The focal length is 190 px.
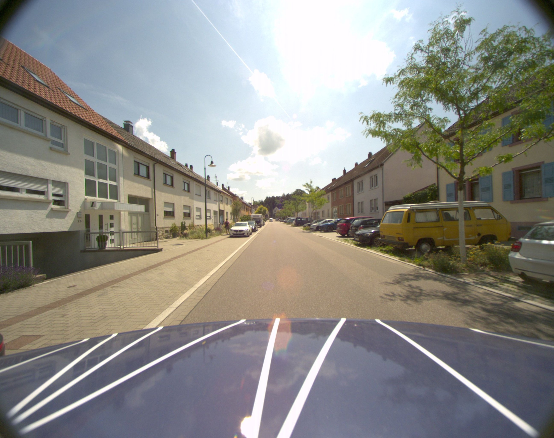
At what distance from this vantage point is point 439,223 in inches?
297

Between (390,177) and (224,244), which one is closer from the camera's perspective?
(224,244)

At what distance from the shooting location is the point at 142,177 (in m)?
15.2

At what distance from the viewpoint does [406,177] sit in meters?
21.3

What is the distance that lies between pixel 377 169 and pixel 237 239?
1792cm

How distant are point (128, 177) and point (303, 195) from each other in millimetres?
18029

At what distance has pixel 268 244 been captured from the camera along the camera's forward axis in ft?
41.8

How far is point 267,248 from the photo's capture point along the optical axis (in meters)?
11.2

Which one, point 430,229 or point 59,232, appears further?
point 59,232

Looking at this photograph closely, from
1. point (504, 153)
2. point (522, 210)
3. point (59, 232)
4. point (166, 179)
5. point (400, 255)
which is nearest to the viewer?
point (400, 255)

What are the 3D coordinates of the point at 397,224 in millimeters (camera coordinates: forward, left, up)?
(8685, -5336, -156)

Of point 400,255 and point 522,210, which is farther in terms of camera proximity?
point 522,210

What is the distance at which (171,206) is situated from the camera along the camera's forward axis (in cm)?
1883

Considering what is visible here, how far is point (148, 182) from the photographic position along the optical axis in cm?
1527

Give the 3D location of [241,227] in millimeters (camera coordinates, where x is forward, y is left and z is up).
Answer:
(18328, 3408, -614)

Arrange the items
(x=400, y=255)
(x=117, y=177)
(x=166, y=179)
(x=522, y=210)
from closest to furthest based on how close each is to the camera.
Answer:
(x=400, y=255) < (x=522, y=210) < (x=117, y=177) < (x=166, y=179)

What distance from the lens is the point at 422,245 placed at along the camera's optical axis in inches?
293

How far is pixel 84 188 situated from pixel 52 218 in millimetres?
2298

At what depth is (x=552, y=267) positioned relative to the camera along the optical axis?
140 inches

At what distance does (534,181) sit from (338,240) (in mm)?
10069

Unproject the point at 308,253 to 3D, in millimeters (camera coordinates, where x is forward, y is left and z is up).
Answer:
(9260, -1465, -1529)

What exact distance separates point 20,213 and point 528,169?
22.4 metres

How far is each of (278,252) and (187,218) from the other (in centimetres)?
1573
